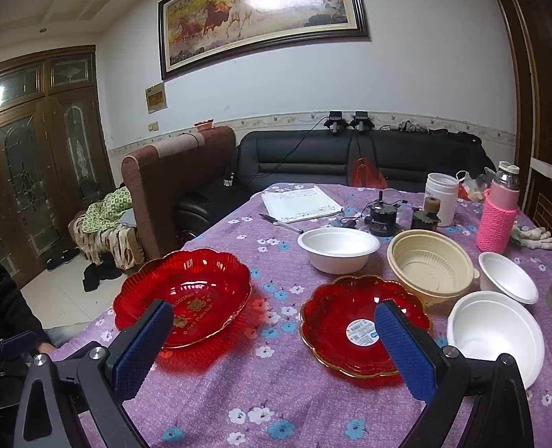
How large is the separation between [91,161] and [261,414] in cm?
345.8

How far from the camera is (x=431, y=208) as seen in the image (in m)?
0.39

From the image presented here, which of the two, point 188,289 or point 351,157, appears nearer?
point 188,289

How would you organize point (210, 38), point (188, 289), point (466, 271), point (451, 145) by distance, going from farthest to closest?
point (210, 38) > point (451, 145) > point (188, 289) > point (466, 271)

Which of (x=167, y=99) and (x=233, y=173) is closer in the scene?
(x=233, y=173)

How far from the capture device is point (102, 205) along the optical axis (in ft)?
5.85

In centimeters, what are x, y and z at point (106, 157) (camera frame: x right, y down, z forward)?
(-233.0, -93.6, 263.8)

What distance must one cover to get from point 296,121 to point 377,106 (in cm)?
61.9

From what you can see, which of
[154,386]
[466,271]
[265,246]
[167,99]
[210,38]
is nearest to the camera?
[154,386]

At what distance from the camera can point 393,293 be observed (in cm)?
29.3

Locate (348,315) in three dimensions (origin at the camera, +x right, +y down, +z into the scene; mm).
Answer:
(96, 119, 290)

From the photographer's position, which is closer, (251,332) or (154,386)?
(154,386)

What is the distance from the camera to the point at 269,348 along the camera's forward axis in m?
0.26

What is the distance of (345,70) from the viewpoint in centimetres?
140.5

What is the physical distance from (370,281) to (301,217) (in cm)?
27.3

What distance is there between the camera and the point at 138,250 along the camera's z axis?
1380mm

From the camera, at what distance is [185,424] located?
0.16 meters

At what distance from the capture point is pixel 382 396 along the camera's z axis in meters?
0.18

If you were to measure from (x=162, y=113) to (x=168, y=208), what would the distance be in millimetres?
1405

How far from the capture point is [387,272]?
35.4 centimetres

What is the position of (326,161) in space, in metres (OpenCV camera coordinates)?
(0.322, -0.402, 1.484)

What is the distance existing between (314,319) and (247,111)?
1.88 metres

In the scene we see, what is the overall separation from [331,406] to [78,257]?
285.4 centimetres
